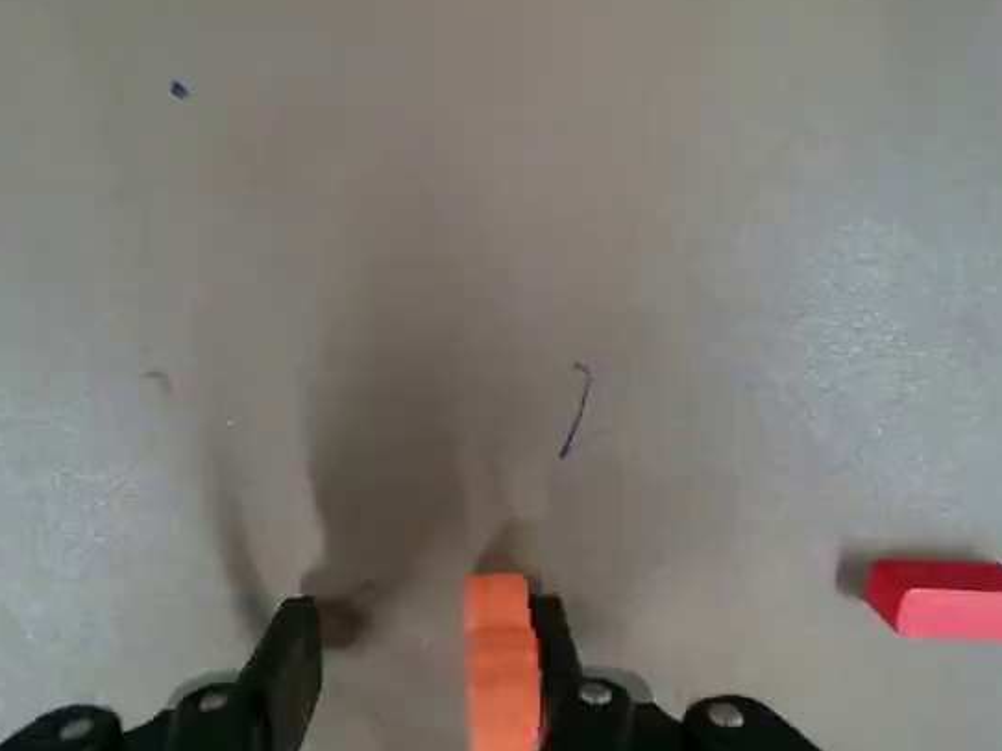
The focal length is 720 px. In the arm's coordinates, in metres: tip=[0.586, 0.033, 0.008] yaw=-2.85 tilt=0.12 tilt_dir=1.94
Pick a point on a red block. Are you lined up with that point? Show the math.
Red block: at (930, 598)
Going straight down, the gripper lands at: (428, 616)
Gap right in the picture: about 0.106 m
Gap up in the picture: about 0.009 m
Picture right, in the arm's axes = (cos(yaw), sin(yaw)) = (cos(-2.85), sin(-2.85)) = (-0.958, -0.287)
Picture up, in the arm's axes = (-sin(yaw), cos(yaw)) = (0.287, -0.958)
Move = gap right * picture right + gap up * picture up = 0.106 * (-0.958, -0.287) + 0.009 * (0.287, -0.958) = (-0.099, -0.039) m
Target = tip + move = (0.586, 0.033) + (-0.099, -0.039) = (0.487, -0.006) m
Distance to move = sqrt((-0.099)^2 + (-0.039)^2) = 0.106 m
Lined up (within 0.02 m)? 0.106 >= 0.02, so no
